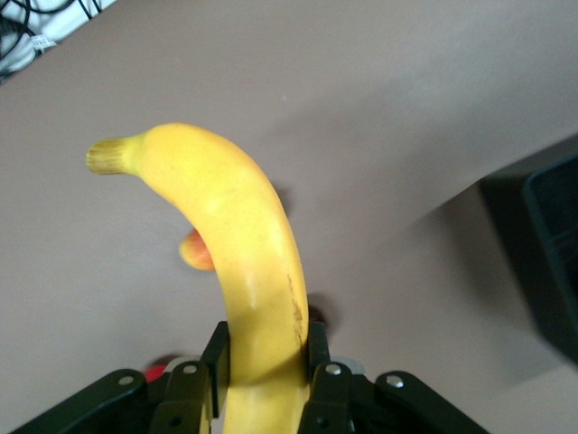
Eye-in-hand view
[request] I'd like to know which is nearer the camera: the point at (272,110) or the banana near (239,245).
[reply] banana near (239,245)
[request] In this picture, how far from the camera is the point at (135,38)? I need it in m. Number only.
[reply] 0.394
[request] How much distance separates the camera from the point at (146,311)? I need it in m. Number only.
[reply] 0.436
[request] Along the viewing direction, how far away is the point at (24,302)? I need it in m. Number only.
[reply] 0.438
